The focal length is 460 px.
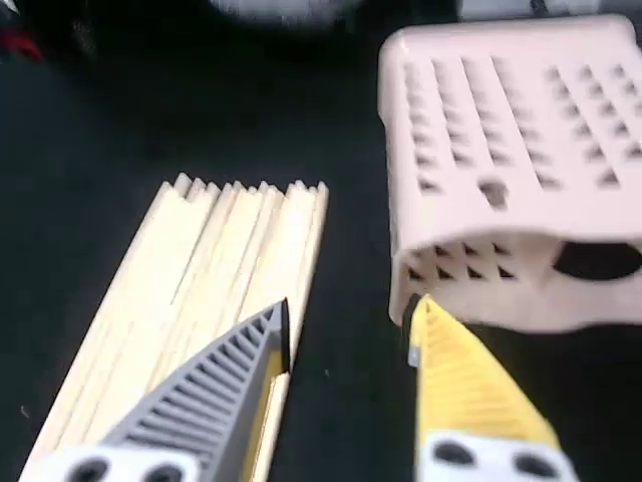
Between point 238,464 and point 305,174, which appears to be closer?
point 238,464

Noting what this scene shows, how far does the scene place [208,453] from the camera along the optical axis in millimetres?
77

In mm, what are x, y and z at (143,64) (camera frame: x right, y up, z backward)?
(-144, 149, -399)

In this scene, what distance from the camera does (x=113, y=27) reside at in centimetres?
42.9

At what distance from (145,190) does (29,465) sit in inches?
6.67

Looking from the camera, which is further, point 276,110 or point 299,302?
point 276,110

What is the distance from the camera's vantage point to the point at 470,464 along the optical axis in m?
0.073

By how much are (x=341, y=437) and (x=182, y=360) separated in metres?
0.084

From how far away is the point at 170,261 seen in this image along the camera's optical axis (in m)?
0.259

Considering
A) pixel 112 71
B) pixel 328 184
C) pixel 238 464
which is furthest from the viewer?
pixel 112 71

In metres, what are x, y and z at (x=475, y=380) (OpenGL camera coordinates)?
(0.035, -0.031, -0.097)

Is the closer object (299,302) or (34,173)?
(299,302)

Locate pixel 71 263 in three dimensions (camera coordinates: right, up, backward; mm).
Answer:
(-140, -17, -270)

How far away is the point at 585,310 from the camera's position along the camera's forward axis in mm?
222

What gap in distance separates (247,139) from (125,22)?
0.661 feet

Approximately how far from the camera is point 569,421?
194 millimetres

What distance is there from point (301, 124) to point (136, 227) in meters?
0.138

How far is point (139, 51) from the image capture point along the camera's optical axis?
0.411 m

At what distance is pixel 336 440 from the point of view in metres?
0.197

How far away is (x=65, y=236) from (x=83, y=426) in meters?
0.125

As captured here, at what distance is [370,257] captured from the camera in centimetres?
25.2

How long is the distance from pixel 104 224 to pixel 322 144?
153mm

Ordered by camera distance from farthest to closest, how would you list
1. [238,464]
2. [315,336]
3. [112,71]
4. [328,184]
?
[112,71]
[328,184]
[315,336]
[238,464]
